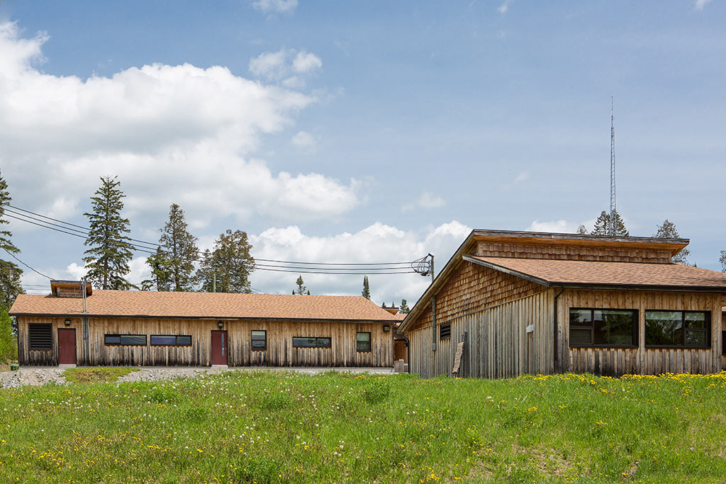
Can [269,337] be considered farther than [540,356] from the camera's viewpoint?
Yes

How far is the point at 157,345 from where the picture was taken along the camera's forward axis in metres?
40.4

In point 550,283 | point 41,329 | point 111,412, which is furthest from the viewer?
point 41,329

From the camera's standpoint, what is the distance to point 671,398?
586 inches

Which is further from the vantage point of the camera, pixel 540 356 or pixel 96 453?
pixel 540 356

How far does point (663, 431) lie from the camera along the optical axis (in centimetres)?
1293

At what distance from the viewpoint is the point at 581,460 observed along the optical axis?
12.1m

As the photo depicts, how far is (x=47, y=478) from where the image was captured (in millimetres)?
11461

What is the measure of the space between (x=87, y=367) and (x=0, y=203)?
26.3m

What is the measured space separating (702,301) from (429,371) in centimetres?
1324

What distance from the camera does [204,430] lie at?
540 inches

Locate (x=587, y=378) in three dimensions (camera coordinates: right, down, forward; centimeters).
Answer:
(612, 371, 1811)

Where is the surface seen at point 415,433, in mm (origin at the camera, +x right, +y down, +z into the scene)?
(1032, 3792, 13148)

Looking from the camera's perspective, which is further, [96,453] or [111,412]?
[111,412]

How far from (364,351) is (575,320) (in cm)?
2425

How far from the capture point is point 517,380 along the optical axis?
18.7 meters

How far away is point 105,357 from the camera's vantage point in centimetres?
3981

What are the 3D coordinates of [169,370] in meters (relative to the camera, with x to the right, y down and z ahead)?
(-11.01, 7.35, 37.81)

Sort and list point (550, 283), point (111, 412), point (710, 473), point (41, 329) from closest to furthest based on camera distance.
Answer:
1. point (710, 473)
2. point (111, 412)
3. point (550, 283)
4. point (41, 329)

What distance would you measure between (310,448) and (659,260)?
2116cm

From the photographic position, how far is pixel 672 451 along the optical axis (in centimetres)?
1203

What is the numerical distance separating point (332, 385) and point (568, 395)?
670 cm

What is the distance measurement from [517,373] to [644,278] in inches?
204
